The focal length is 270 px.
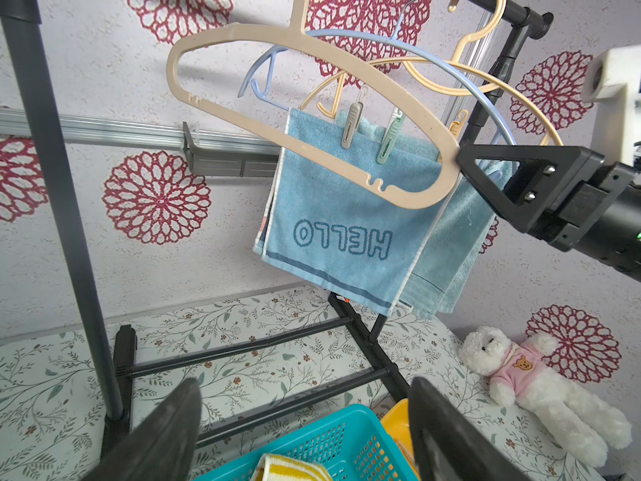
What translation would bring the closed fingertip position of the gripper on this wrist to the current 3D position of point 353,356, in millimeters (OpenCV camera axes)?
(86, 226, 596)

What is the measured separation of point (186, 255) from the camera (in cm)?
67.5

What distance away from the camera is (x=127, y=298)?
658 mm

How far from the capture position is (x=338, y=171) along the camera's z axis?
31.2cm

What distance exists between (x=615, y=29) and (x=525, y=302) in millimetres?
597

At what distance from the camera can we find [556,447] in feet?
2.076

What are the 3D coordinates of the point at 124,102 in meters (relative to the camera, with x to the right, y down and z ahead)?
(-0.352, -0.232, 0.464)

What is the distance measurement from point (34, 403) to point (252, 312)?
1.390 ft

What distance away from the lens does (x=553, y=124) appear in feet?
2.253

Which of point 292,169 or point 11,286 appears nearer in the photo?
point 292,169

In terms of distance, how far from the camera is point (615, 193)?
0.627ft

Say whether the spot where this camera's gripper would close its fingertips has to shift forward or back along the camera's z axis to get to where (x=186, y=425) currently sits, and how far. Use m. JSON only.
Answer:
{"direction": "back", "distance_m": 0.020}

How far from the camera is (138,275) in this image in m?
0.647

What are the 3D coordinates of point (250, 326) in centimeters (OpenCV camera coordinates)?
(-18.2, 20.5, 68.4)

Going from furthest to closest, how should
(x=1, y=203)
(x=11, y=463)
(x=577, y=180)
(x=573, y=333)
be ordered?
(x=573, y=333), (x=1, y=203), (x=11, y=463), (x=577, y=180)

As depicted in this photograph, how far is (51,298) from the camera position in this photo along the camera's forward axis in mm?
585

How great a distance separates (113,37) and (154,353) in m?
0.556

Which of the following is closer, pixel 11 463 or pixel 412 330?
pixel 11 463

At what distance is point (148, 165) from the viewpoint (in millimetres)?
536

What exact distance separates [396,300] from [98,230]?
624mm

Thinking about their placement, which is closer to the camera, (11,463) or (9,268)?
(11,463)

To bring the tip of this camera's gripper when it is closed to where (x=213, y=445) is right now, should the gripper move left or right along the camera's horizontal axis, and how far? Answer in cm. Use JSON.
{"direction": "left", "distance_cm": 2.2}

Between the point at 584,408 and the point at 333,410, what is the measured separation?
21.73 inches

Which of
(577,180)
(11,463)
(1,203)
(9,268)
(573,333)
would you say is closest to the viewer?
(577,180)

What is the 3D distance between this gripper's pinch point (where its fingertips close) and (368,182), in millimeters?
250

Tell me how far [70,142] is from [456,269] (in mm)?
703

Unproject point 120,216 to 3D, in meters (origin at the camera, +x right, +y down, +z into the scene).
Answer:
(-0.434, -0.049, 0.562)
